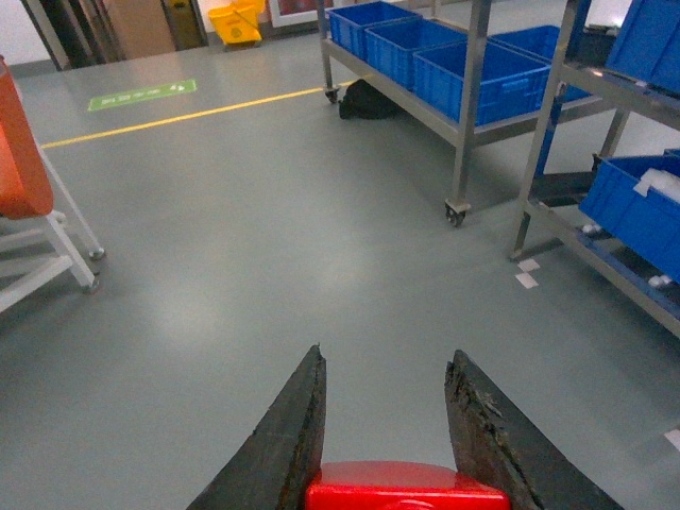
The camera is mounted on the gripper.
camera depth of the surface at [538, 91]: 149 cm
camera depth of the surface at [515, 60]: 163 cm
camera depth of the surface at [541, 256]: 154 cm
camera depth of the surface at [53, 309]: 153 cm
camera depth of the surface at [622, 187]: 115 cm
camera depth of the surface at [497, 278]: 147 cm
